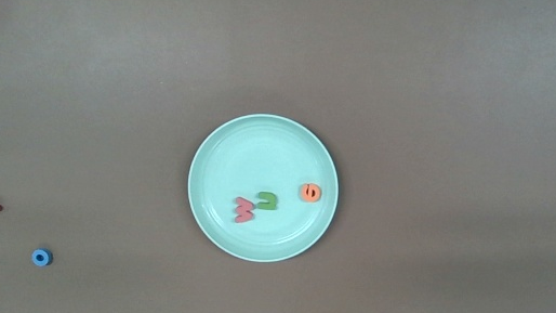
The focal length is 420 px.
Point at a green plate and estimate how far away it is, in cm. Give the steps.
Position in the image: (262, 146)
Opposite edges: (189, 180), (337, 196)
Span in pixels = √((337 - 189)² + (196 - 180)²) = 149 px
Physical span ≈ 19.8 cm
Distance = focal length × physical span / span in pixels = 420 × 19.8 / 149 = 55.8 cm
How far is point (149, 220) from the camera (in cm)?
59.4
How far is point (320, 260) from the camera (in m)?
0.593
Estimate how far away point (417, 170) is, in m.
0.567
